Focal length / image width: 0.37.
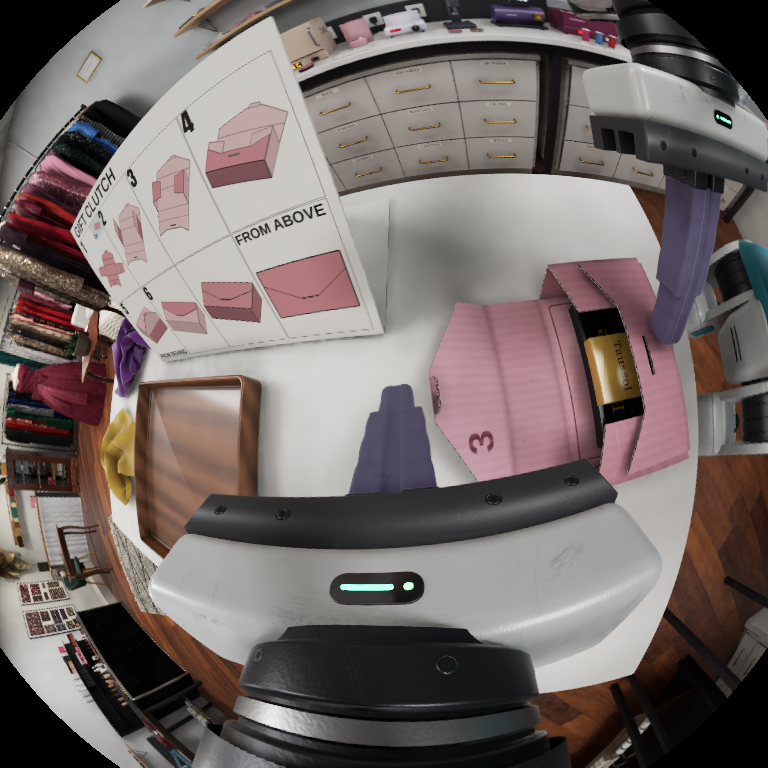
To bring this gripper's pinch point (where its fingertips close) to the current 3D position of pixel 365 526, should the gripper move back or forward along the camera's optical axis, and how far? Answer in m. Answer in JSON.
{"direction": "back", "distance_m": 0.143}

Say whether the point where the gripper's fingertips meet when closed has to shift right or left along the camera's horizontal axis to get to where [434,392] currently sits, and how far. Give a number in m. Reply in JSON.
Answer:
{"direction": "right", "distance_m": 0.025}

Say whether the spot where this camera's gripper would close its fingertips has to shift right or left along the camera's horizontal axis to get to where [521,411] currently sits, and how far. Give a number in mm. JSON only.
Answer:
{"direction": "right", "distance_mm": 105}

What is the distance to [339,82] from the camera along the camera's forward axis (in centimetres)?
66.0

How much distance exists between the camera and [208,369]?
0.353 m

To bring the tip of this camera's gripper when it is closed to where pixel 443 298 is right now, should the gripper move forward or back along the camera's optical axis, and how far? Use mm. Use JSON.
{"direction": "forward", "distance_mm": 55}

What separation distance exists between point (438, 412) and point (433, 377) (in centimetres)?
2.5

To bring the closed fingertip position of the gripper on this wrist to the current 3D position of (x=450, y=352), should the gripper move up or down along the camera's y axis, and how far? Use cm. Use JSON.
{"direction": "up", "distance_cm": 3.7}

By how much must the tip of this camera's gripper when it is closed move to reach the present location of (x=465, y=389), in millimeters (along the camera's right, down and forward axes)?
(53, -8, 6)

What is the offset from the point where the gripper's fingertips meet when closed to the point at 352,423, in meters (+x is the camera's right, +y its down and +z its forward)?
(-0.041, 0.026, 0.061)

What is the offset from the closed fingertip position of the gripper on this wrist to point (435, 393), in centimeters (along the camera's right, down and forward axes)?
(2.6, -0.5, -1.0)

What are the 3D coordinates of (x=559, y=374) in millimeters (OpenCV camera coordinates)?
(155, -8, 215)

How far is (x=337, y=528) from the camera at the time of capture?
65mm

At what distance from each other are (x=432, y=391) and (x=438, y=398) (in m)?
0.010

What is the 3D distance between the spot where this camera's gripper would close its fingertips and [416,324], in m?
0.093

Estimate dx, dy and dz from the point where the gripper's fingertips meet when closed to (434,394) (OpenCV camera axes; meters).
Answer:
(0.025, -0.004, -0.008)

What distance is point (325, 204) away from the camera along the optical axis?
0.578 feet

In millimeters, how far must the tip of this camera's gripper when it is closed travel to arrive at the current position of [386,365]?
68

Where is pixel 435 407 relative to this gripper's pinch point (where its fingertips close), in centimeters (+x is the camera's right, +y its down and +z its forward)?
(2.6, 0.5, -0.9)
